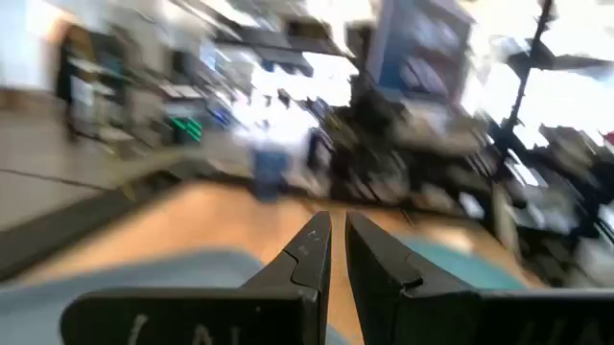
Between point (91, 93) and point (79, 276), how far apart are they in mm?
4494

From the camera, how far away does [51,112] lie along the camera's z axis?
4.00 metres

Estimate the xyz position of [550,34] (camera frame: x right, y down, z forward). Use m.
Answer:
(0.503, -0.294, 0.641)

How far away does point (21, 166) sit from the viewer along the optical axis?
3.05m

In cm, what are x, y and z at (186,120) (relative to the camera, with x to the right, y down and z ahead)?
(-194.3, -87.1, 489.1)

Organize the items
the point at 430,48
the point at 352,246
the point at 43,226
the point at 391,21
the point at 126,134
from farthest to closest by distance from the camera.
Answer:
the point at 126,134 → the point at 430,48 → the point at 391,21 → the point at 43,226 → the point at 352,246

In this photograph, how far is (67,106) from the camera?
3.83 metres

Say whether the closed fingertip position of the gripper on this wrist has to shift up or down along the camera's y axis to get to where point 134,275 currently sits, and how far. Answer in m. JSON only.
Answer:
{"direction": "down", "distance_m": 0.100}

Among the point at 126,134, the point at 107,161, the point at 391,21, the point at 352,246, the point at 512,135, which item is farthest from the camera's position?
the point at 126,134

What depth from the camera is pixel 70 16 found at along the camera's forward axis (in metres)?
3.61

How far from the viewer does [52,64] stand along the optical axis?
11.955 feet

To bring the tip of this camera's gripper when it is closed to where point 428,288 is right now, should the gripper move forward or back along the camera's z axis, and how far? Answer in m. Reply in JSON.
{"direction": "back", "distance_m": 0.052}

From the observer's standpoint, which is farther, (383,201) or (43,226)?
(383,201)

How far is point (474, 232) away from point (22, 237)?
33.36 inches

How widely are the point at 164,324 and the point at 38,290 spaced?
0.43 meters

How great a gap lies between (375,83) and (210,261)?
875 millimetres

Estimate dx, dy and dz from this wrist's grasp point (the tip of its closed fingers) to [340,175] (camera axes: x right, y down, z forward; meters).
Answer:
(0.066, -0.018, 0.662)

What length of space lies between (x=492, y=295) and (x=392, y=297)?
29mm

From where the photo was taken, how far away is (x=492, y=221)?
732mm

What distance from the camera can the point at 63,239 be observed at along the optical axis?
16.78 inches

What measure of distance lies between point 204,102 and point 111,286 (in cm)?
509.6

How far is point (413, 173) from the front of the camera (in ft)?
3.41

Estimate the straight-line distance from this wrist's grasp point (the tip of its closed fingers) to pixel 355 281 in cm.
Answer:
2.2

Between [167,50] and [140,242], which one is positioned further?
[167,50]

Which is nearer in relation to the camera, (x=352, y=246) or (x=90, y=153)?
(x=352, y=246)

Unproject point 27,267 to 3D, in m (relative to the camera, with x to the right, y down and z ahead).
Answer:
(-0.342, 0.112, 0.372)

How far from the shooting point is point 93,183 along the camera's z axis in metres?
2.90
